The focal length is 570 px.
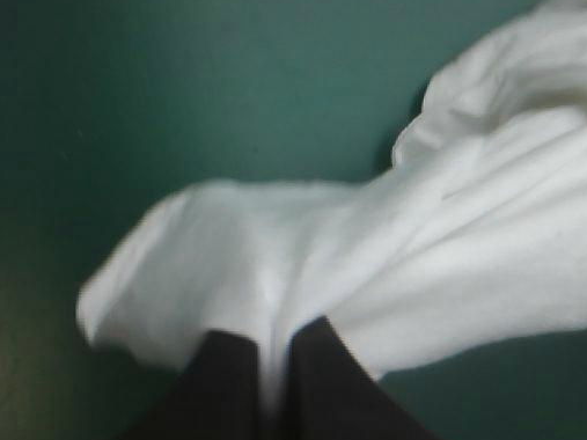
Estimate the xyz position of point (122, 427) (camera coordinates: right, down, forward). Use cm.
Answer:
(-8.7, 10.5, 29.9)

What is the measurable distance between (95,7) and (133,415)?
21.1 centimetres

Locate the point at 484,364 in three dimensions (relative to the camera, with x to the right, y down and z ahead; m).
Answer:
(0.101, 0.076, 0.317)

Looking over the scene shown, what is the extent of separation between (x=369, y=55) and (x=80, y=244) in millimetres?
182

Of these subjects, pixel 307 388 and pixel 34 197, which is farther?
pixel 34 197

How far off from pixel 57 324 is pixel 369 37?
0.221m

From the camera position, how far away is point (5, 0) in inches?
11.14

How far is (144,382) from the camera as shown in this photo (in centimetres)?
30.0

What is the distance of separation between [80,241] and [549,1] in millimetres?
275

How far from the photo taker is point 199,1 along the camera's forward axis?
29.3cm

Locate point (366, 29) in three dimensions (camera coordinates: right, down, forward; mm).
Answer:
(39, -102, 302)

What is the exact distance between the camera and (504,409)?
0.319 meters

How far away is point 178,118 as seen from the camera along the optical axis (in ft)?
0.970

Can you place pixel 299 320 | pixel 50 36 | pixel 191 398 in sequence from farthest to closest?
pixel 50 36 > pixel 299 320 > pixel 191 398

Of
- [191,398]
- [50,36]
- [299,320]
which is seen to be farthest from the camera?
[50,36]

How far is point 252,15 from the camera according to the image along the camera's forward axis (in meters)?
0.296

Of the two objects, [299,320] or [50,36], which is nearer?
[299,320]

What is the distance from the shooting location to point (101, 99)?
0.291 m

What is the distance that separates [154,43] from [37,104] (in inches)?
2.67

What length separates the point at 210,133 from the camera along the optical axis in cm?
29.8

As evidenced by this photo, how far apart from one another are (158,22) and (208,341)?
0.783 feet

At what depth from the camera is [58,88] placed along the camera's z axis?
0.289 metres
